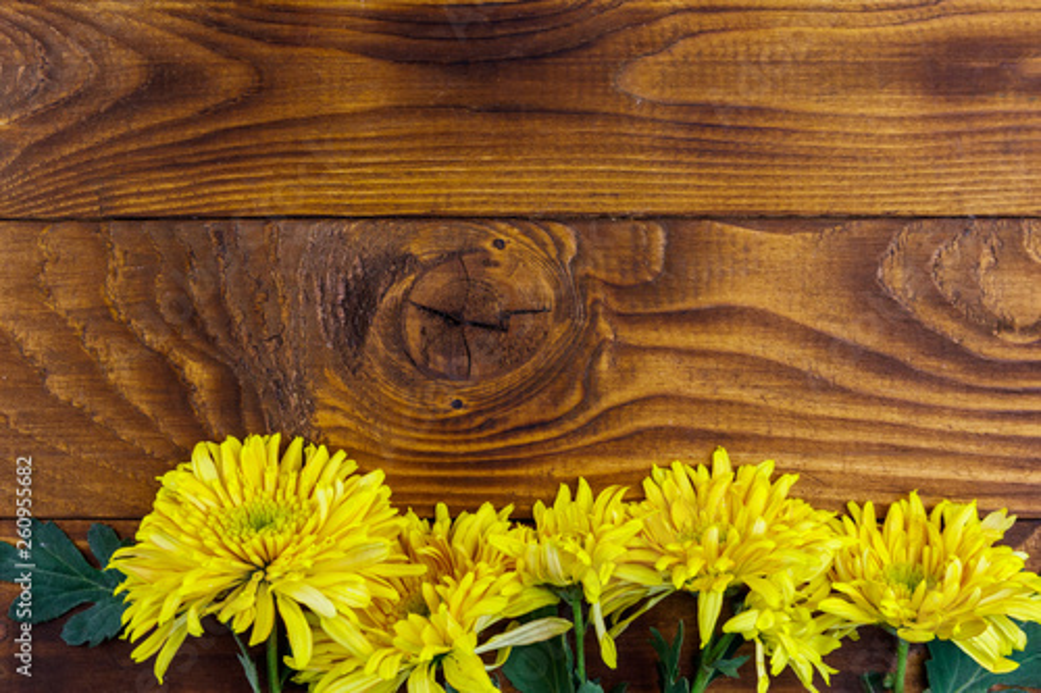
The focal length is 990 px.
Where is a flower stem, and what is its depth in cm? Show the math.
Position in the image: (579, 633)
Opposite edges: (577, 592), (581, 683)
Size in pixels = √((581 − 577)² + (683 − 592)²) = 91 px
Actual size ≈ 2.6 cm
Distance from the camera = focal length × actual size / size in pixels = 990 × 2.6 / 91 = 28.3 cm
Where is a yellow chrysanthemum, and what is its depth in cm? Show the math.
Position in the image: (259, 546)
Opposite edges: (119, 587), (392, 508)
Size in pixels = √((392 − 119)² + (587 − 508)²) = 284 px
Actual size ≈ 7.9 cm
Distance from the camera = focal length × actual size / size in pixels = 990 × 7.9 / 284 = 27.5 cm
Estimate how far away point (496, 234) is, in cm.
32.3
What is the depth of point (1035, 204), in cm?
32.2
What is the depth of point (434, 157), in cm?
32.1
